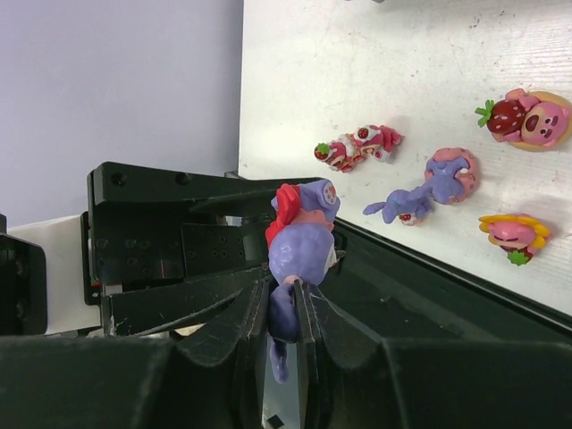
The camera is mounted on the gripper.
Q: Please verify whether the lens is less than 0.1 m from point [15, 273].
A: No.
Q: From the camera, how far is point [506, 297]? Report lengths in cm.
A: 37.6 cm.
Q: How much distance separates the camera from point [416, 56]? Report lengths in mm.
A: 416 mm.
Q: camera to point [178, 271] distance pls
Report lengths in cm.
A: 20.0 cm.
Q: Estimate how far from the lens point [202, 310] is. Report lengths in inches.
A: 7.0 in.
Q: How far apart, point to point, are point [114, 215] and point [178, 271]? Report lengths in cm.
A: 4.6 cm.
